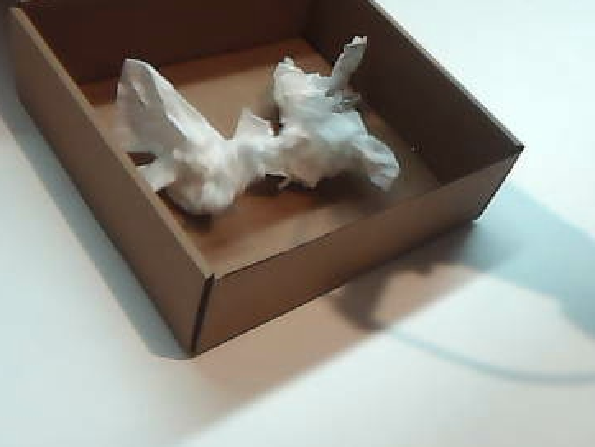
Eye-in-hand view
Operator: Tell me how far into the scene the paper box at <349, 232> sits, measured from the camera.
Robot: 34cm or so.
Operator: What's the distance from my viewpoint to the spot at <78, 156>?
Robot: I'd say 37cm.
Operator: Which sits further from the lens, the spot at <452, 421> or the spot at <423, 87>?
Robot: It's the spot at <423, 87>.
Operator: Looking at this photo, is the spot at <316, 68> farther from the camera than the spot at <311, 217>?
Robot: yep
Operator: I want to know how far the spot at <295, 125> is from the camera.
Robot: It's about 40cm away.
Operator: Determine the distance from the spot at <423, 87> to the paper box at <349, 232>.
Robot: 14cm or so.
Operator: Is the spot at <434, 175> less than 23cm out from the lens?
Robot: nope
